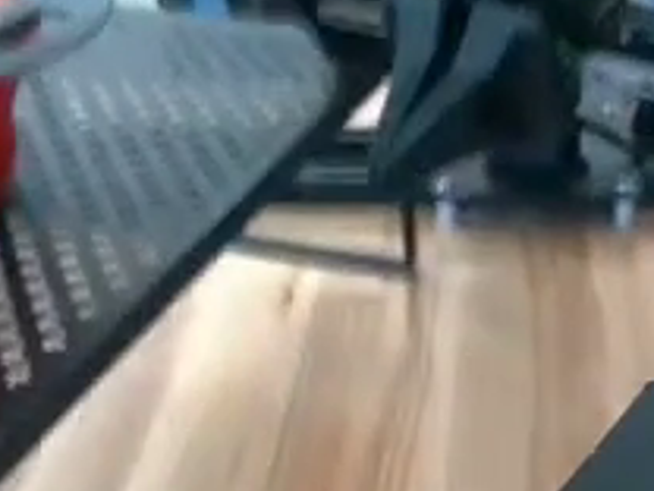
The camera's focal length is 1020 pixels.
Q: the depth at the spot at pixel (517,67) (metres)? Just the number.
A: 0.390
Q: Determine the distance from the spot at pixel (608,193) to the spot at pixel (429,143). Answer in metres. Just the number.
A: 0.256
Q: In this picture, how far from the camera is the spot at pixel (215,275) (metres)? Just the number.
A: 0.604
Q: Could you tell me how far apart the spot at pixel (501,344) and the spot at pixel (517,67) really are (metres)? Just the number.
A: 0.177
Q: Give me the range from the camera to the spot at pixel (608,193). Answer in metres. Just the number.
A: 0.608
